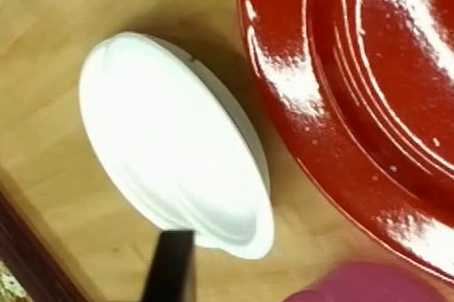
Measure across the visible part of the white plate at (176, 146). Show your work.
Physical span ~ 16.3 cm
Edge pixels: (98, 46), (265, 254)
Span in pixels = sqrt((265 - 98)**2 + (254 - 46)**2) = 267 px
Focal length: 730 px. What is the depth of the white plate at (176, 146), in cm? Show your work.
Distance from the camera = focal length * physical span / span in pixels = 730 * 16.3 / 267 = 44.6 cm
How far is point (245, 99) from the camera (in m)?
0.424
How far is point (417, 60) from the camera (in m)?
0.333
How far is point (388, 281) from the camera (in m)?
0.412
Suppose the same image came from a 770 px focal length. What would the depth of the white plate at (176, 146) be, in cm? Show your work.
Distance from the camera = focal length * physical span / span in pixels = 770 * 16.3 / 267 = 47.0 cm
